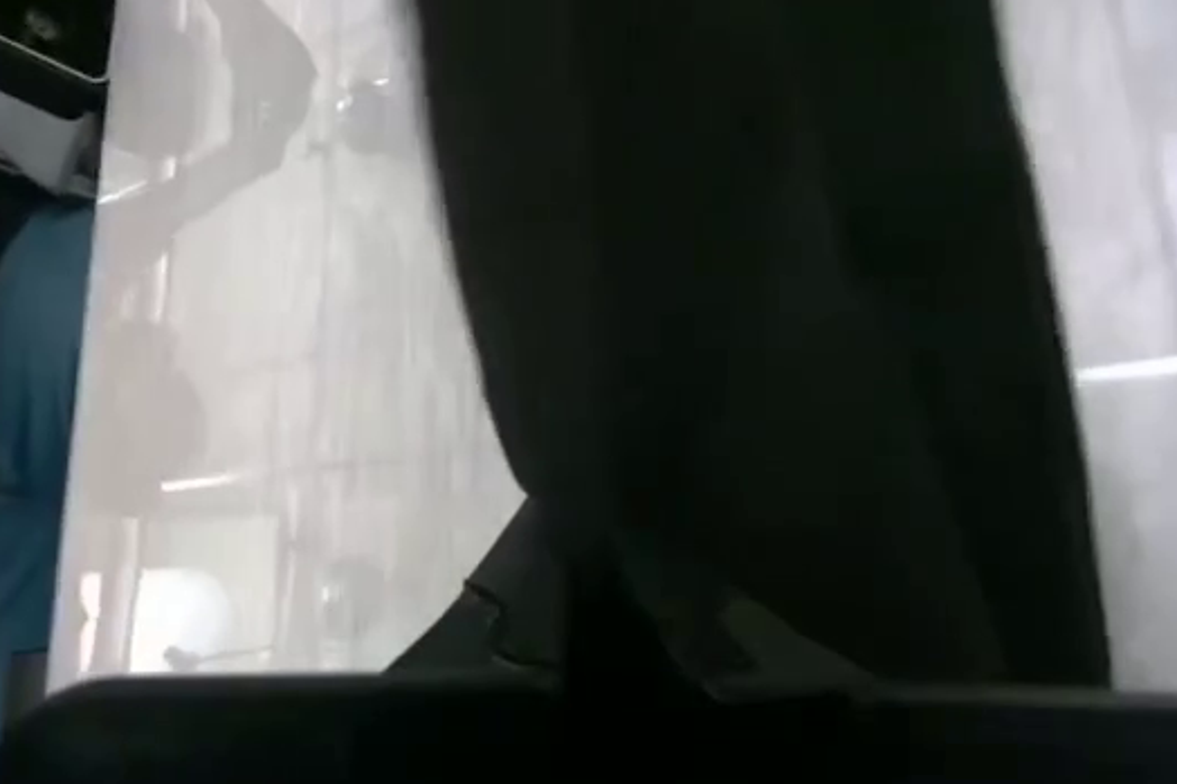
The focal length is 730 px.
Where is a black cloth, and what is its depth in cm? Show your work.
Position in the image: (751, 259)
Endpoints: (485, 385), (1049, 285)
Size in the image = sqrt((1049 - 485)^2 + (385 - 285)^2) = 573 px
Actual size: about 9.4 cm
Distance = focal length * actual size / size in the image = 730 * 9.4 / 573 = 12.0 cm
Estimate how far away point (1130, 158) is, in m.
0.098
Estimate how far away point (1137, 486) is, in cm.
9.3
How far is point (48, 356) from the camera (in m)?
0.593
